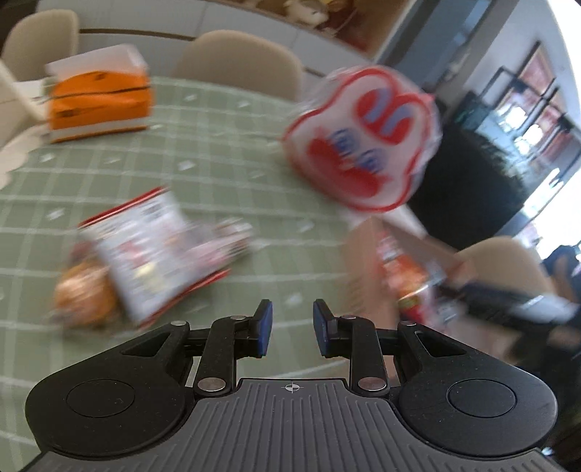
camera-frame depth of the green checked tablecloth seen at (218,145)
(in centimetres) Estimated at 38 centimetres.
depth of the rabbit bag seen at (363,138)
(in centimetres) Estimated at 34 centimetres.
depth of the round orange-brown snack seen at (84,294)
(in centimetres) Estimated at 16 centimetres.
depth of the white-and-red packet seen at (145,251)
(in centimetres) Estimated at 19 centimetres.
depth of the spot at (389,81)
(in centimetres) Estimated at 30 centimetres.
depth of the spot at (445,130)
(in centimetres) Estimated at 185 centimetres.
